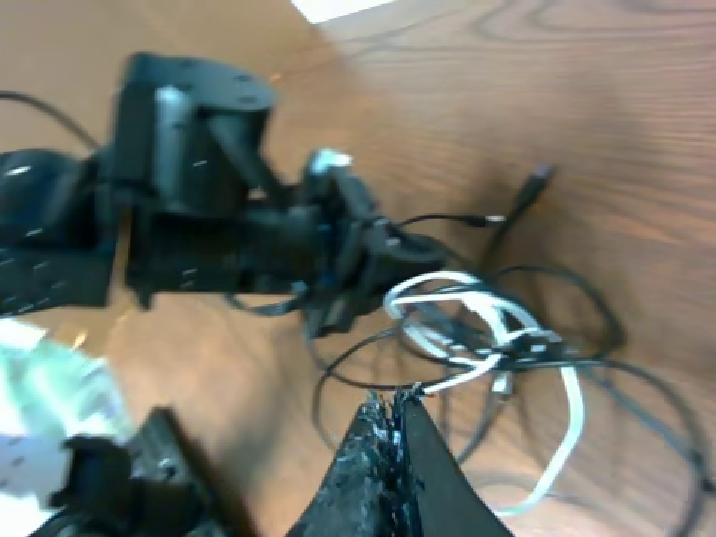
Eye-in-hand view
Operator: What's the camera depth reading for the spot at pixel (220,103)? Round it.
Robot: 21cm
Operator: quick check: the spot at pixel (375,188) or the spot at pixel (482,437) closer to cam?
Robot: the spot at pixel (482,437)
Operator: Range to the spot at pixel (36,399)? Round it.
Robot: 91cm
